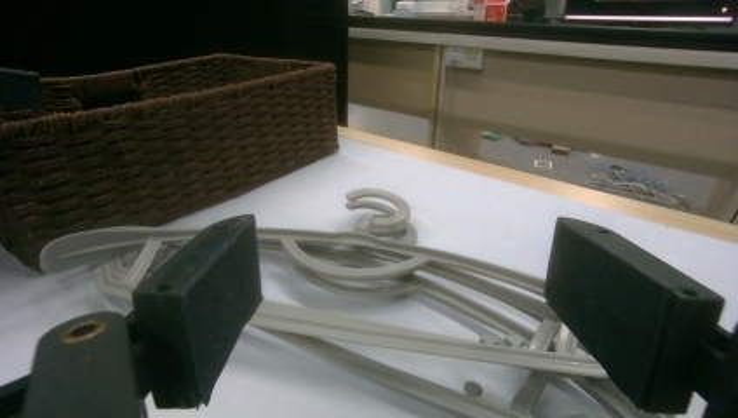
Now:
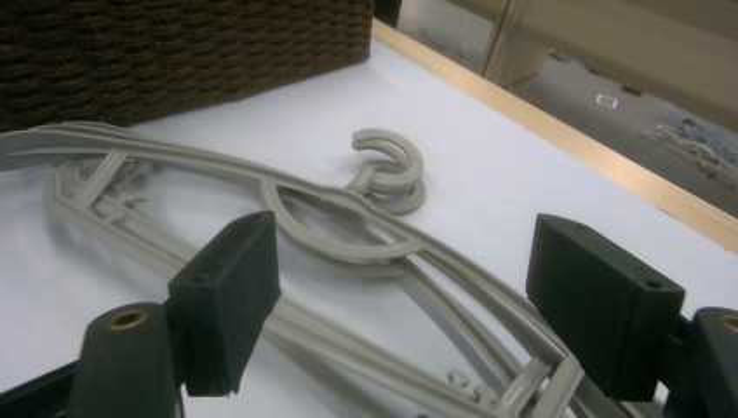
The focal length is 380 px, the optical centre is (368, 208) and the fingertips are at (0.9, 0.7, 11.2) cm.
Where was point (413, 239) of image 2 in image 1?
[418, 255]
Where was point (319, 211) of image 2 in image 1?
[333, 257]
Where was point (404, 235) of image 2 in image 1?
[410, 254]
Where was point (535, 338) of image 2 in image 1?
[543, 306]
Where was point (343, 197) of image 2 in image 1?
[353, 238]
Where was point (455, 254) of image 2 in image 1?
[459, 258]
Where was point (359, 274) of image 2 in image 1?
[377, 296]
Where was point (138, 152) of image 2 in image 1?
[171, 237]
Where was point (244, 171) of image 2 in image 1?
[264, 235]
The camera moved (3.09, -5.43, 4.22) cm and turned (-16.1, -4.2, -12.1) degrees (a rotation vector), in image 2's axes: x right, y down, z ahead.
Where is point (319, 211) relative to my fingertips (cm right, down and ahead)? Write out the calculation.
In image 1: (333, 257)
Lens distortion: small
With the camera's turn undone = (333, 257) rotated by (16.1, 4.2, 12.1) degrees = (363, 145)
Disparity in y = 145 - 211 = -66 px
Pixels from centre = 145 - 208 = -63 px
Depth = (focal length * move down - pixels from centre * move ahead) / disparity = (380 * (-5.43) - (-63) * 4.22) / (-66) = (-2063.4 - (-265.86)) / (-66) = -1797.54 / (-66) = 27.2 cm
Right of the camera = (x - centre x) * depth / focal length = (319 - 368) * 27.2 / 380 = -3.5 cm
Down from the camera = (y - centre y) * depth / focal length = (211 - 208) * 27.2 / 380 = 0.2 cm
Offset = (right, down, depth) - fingertips = (-3.5, 0.2, 27.2) - (0.9, 0.7, 11.2) = (-4.4, -0.5, 16.0) cm
Would closing now pinch that exact spot? no
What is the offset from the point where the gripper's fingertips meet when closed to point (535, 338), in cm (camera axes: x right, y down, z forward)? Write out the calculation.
In image 1: (543, 306)
Lens distortion: small
With the camera's turn undone = (543, 306) rotated by (16.1, 4.2, 12.1) degrees = (556, 236)
Disparity in y = 236 - 338 = -102 px
Pixels from centre = 236 - 208 = 28 px
Depth = (focal length * move down - pixels from centre * move ahead) / disparity = (380 * (-5.43) - 28 * 4.22) / (-102) = (-2063.4 - 118.16) / (-102) = -2181.56 / (-102) = 21.4 cm
Right of the camera = (x - centre x) * depth / focal length = (535 - 368) * 21.4 / 380 = 9.4 cm
Down from the camera = (y - centre y) * depth / focal length = (338 - 208) * 21.4 / 380 = 7.3 cm
Offset = (right, down, depth) - fingertips = (9.4, 7.3, 21.4) - (0.9, 0.7, 11.2) = (8.5, 6.6, 10.2) cm
Would closing now pinch that exact spot? no
